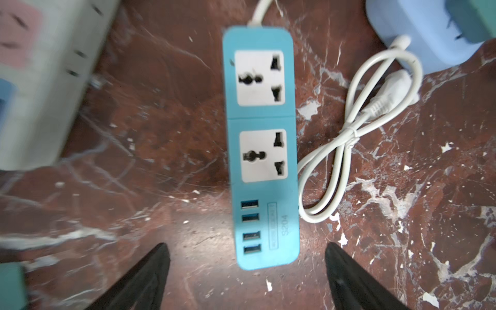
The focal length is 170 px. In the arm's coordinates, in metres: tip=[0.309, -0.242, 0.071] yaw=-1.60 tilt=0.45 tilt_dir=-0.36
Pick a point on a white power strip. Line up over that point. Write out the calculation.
White power strip: at (49, 82)
Where the gripper would land: (239, 228)
Offset right in the picture ≈ -0.114 m
Offset up in the picture ≈ 0.092 m
Picture right, in the arm's axes = (cos(yaw), sin(yaw)) = (cos(-1.60), sin(-1.60)) = (-0.029, -1.000)
Picture up, in the arm's axes = (-sin(yaw), cos(yaw)) = (1.000, -0.029)
Move = offset right × picture right + offset up × picture up = -0.114 × (-0.029, -1.000) + 0.092 × (1.000, -0.029) = (0.095, 0.111) m
Target = tip + move = (0.309, -0.242) + (0.095, 0.111) = (0.404, -0.131) m
Distance to move = √(0.095² + 0.111²) = 0.146 m
Already lined up (within 0.02 m)? 0.146 ≥ 0.02, so no
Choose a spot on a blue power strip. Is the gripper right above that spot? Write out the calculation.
Blue power strip: at (266, 218)
Where the gripper would land: (239, 228)
Offset right in the picture ≈ 0.020 m
Offset up in the picture ≈ 0.006 m
Picture right, in the arm's axes = (cos(yaw), sin(yaw)) = (cos(-1.60), sin(-1.60)) = (-0.029, -1.000)
Picture up, in the arm's axes = (-sin(yaw), cos(yaw)) = (1.000, -0.029)
Move = offset right × picture right + offset up × picture up = 0.020 × (-0.029, -1.000) + 0.006 × (1.000, -0.029) = (0.005, -0.020) m
Target = tip + move = (0.309, -0.242) + (0.005, -0.020) = (0.314, -0.262) m
Distance to move = √(0.005² + (-0.020)²) = 0.021 m
Lined up (within 0.02 m)? 0.021 ≥ 0.02, so no
